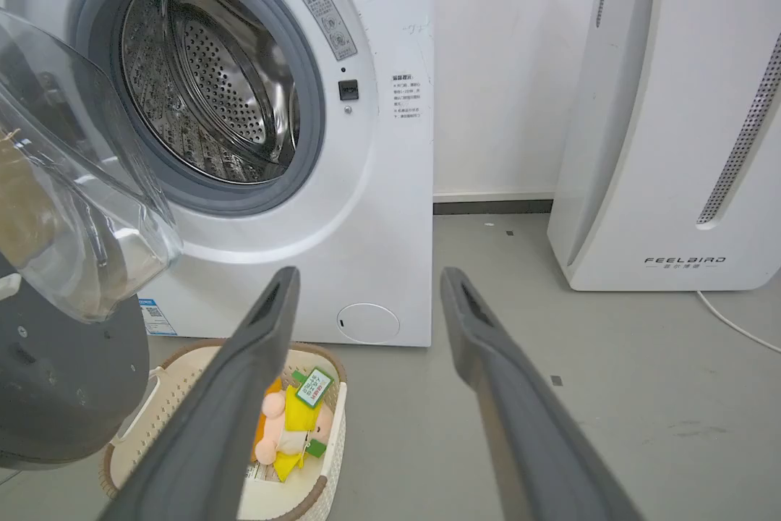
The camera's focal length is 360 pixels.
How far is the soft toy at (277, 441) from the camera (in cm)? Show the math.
Physical size: about 10.5 cm
Opposite edges: (260, 462), (307, 405)
Size in the image = sqrt((307 - 260)^2 + (462 - 405)^2) = 74 px
Distance from the camera = focal length * physical size / size in the image = 360 * 10.5 / 74 = 51.1 cm
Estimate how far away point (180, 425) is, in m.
0.063
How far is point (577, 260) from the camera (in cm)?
71.6
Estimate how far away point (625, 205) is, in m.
0.603
